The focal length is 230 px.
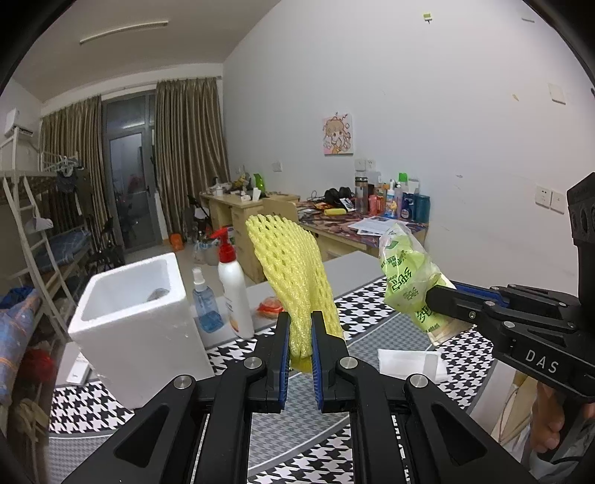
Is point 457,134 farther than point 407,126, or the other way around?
point 407,126

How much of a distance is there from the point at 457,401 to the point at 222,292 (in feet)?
6.486

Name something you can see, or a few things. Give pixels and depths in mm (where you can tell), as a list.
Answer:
- orange packet (270, 307): 456 mm
- white foam box (138, 324): 206 mm
- yellow foam net sleeve (294, 276)
- houndstooth table (372, 317): 439 mm
- red-capped white spray bottle (232, 287): 355 mm
- small blue bottle (205, 302): 395 mm

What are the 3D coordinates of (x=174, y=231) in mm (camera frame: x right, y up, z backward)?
(-1980, 448, -3248)

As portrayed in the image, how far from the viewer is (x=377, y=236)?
0.895m

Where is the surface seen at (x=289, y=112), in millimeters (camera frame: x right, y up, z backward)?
(-91, 1379, -1830)

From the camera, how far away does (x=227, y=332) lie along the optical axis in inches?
16.31

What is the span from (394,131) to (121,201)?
3.780 metres

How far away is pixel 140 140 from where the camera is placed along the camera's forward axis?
103.66 inches

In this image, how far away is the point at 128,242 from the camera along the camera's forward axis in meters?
3.022

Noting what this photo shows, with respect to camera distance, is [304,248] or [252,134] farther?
[252,134]

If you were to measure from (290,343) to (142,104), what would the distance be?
424.4cm

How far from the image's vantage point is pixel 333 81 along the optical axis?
1.320m

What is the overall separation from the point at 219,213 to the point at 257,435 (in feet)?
8.409

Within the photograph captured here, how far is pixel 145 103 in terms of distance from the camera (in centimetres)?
241.4

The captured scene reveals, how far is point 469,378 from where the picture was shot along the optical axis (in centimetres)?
25.5

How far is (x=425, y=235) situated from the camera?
3.831 feet

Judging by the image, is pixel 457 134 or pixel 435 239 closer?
pixel 457 134
